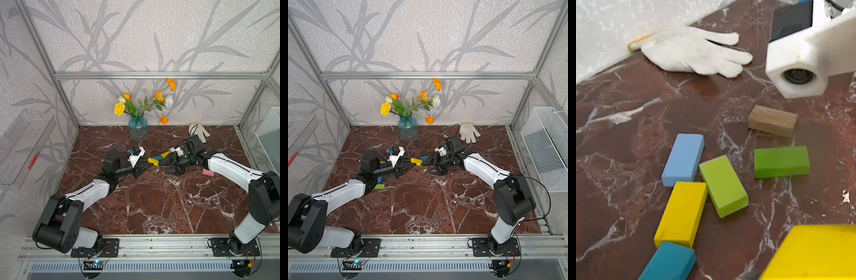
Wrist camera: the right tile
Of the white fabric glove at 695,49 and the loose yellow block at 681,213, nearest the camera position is the loose yellow block.
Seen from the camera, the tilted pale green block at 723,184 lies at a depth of 36 centimetres.
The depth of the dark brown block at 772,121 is 42 centimetres.
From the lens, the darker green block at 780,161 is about 37 centimetres away.
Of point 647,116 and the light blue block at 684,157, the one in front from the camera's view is the light blue block at 684,157.
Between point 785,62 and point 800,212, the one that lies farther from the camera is point 800,212.
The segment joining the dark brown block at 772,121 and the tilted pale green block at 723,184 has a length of 11 centimetres.
